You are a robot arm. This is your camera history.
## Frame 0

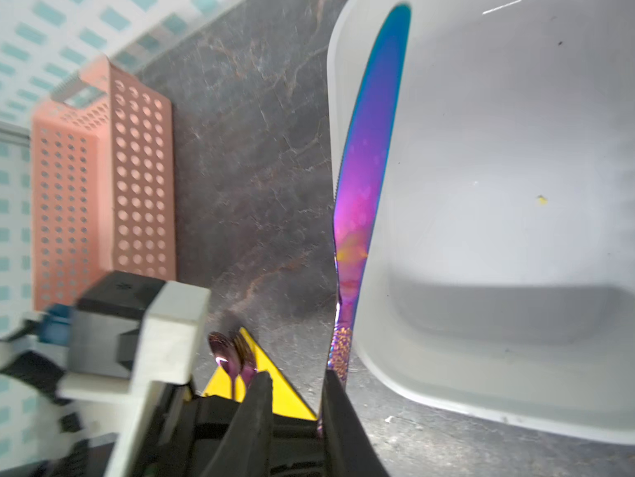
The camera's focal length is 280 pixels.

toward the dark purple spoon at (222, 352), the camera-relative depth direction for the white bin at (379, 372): farther
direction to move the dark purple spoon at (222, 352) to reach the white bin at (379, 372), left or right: right
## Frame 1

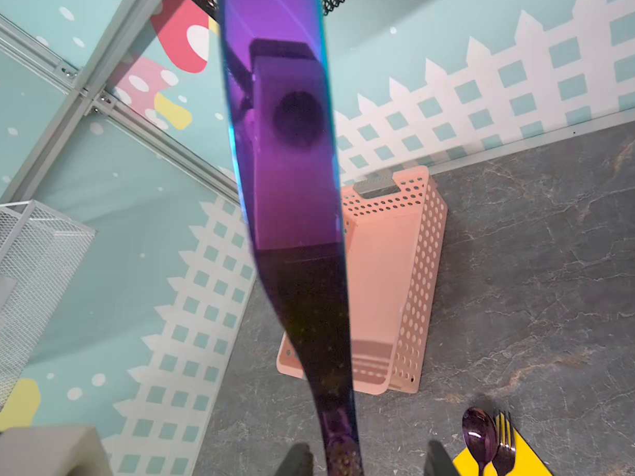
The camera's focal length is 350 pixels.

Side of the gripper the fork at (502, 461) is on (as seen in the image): right
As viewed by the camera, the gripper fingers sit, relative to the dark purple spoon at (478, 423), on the left.
